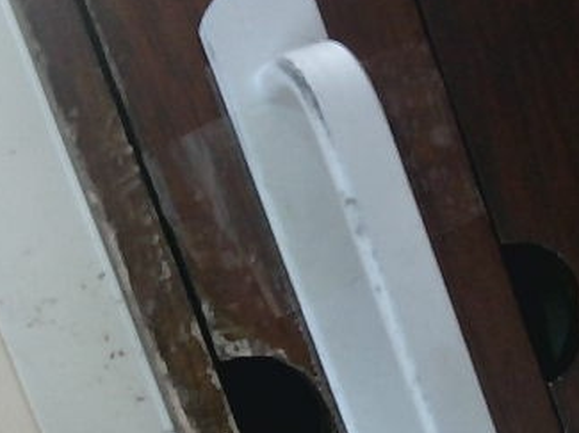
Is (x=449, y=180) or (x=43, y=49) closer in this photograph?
(x=43, y=49)

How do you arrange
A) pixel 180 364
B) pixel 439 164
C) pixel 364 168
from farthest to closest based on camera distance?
pixel 439 164
pixel 180 364
pixel 364 168

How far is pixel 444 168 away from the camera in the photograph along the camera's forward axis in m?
0.210

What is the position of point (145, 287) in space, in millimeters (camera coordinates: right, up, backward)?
(-32, -16, -187)

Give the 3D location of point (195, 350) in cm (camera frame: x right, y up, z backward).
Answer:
(-2.1, -3.0, -18.8)

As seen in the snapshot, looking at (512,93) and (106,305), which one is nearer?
(106,305)

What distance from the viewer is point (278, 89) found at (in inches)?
7.27

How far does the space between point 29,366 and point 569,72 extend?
15.5 cm

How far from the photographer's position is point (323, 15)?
0.671 feet

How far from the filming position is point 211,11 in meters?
0.193

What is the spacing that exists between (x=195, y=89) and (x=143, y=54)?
14 millimetres

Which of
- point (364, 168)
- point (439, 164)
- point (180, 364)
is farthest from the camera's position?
point (439, 164)

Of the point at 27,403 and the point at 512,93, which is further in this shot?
the point at 512,93

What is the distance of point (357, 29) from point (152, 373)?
9.6 centimetres

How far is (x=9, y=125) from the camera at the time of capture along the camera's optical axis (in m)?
0.188

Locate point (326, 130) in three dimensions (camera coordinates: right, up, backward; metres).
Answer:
(0.007, 0.017, -0.166)

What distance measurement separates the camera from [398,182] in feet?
0.550

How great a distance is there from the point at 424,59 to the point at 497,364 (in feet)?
0.262

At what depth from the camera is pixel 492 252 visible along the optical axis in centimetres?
21.2

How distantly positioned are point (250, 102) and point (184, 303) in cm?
4.8

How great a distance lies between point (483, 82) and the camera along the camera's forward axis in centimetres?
21.5

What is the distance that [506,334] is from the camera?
211 mm

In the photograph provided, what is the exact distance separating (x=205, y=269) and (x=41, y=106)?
51mm
